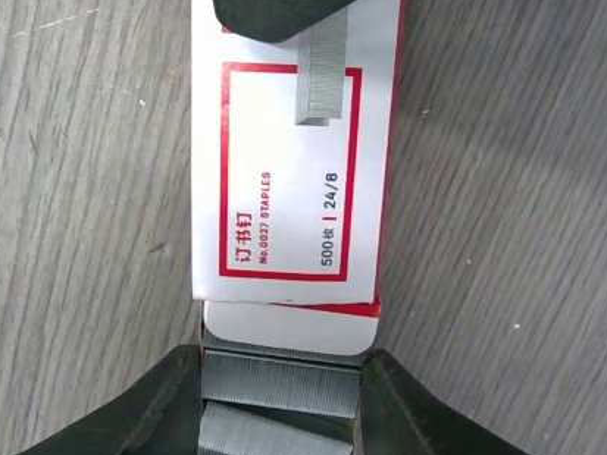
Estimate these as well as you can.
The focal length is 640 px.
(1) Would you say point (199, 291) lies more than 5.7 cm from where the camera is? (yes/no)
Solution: Yes.
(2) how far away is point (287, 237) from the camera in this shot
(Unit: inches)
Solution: 5.1 in.
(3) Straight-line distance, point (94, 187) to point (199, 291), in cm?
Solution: 3.3 cm.
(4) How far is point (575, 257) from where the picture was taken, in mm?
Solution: 148 mm.
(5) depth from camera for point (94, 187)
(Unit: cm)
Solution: 13.8 cm.
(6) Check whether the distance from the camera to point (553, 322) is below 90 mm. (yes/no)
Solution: No.
